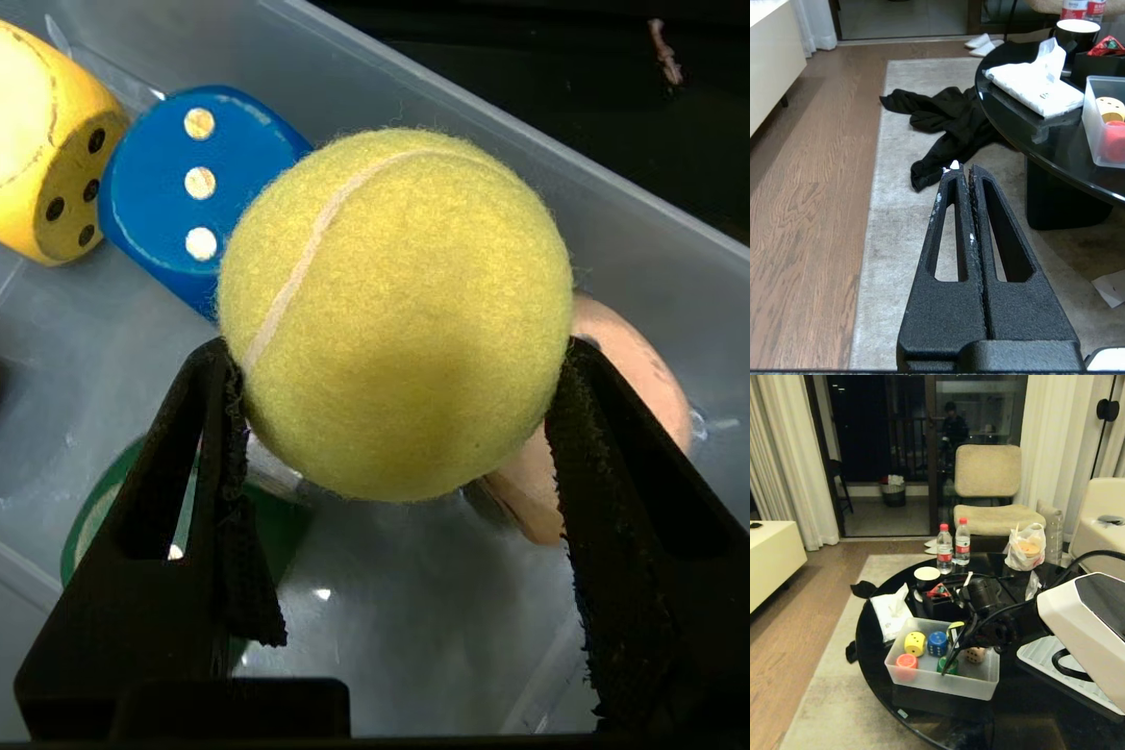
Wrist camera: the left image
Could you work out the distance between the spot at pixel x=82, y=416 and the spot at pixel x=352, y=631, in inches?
~4.2 in
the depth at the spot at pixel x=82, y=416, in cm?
~20.8 cm
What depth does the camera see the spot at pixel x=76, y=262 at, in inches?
~8.3 in
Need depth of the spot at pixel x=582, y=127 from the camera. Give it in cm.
~22.3 cm
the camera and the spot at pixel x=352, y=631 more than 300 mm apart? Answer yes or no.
no
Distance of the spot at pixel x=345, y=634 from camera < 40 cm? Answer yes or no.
yes
